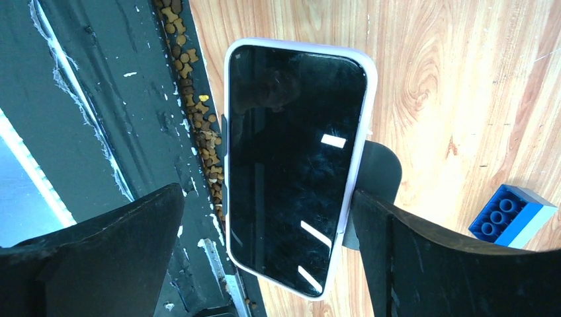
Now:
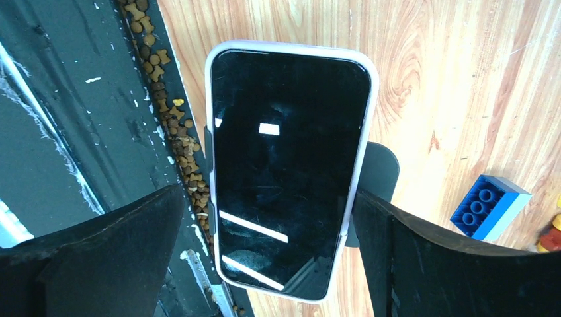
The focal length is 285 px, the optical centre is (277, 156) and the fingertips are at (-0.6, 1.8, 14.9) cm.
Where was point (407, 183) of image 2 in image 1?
[422, 188]
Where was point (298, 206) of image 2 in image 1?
[298, 197]
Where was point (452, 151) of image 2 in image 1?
[471, 158]
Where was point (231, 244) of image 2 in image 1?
[241, 236]
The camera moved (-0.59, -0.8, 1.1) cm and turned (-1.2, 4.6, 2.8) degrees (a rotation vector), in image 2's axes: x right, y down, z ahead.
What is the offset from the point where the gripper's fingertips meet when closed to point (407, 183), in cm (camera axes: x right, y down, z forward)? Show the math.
Same point in image 1: (422, 188)
Lens distortion: small, but the shift is too small to rely on once the turn is undone
Depth by eye ≈ 28.0 cm
Right of the camera = (x − centre x) × depth / focal length = (407 − 277) × 28.0 / 285 = 12.8 cm
Down from the camera = (y − centre y) × depth / focal length = (183 − 156) × 28.0 / 285 = 2.7 cm
From the fingertips = (right, down, depth) − fingertips = (12.8, 2.7, 28.0) − (-0.6, 1.8, 14.9) = (13.4, 0.9, 13.1) cm
Between the fingers? no
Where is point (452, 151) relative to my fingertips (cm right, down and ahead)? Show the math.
Same point in image 1: (471, 158)
Lens distortion: small, but the shift is too small to rely on once the turn is undone
Depth by eye ≈ 27.1 cm
Right of the camera ≈ 16.8 cm
Down from the camera ≈ -0.5 cm
From the fingertips = (right, down, depth) − fingertips = (16.8, -0.5, 27.1) − (-0.6, 1.8, 14.9) = (17.4, -2.3, 12.2) cm
Between the fingers? no
